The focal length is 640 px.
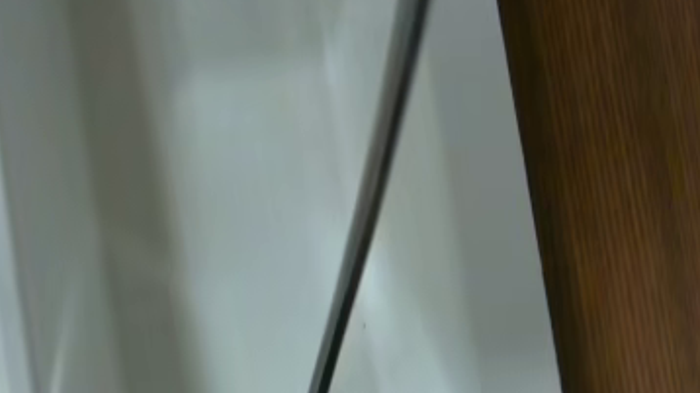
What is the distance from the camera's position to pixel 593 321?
8.52 inches

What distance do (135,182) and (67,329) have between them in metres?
0.045

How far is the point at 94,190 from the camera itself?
0.175m

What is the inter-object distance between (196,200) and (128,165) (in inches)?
0.86

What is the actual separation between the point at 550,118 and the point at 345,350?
10.5 centimetres

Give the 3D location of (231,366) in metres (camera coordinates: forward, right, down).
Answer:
(0.178, -0.034, 0.049)

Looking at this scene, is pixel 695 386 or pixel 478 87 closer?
pixel 478 87

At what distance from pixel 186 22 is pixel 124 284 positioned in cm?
7.9

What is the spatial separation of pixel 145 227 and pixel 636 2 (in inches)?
7.33

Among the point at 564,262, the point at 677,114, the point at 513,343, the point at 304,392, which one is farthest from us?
the point at 677,114

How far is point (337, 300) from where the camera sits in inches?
7.52

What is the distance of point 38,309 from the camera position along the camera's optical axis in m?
0.160

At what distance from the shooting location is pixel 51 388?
6.27 inches

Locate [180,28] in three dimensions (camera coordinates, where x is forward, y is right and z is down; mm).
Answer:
(187, -50, -49)

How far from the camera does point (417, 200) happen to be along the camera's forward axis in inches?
6.84

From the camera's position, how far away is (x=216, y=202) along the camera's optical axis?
0.605 feet

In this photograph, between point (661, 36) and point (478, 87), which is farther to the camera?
point (661, 36)

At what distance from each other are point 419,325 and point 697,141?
0.131m

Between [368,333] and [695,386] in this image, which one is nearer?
[368,333]

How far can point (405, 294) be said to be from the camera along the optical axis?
0.182m

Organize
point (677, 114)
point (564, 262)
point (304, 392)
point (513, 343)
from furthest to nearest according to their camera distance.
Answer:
point (677, 114)
point (564, 262)
point (304, 392)
point (513, 343)

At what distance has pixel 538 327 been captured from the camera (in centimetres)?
16.1

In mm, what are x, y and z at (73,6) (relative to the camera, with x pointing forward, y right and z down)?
(175, -78, -53)
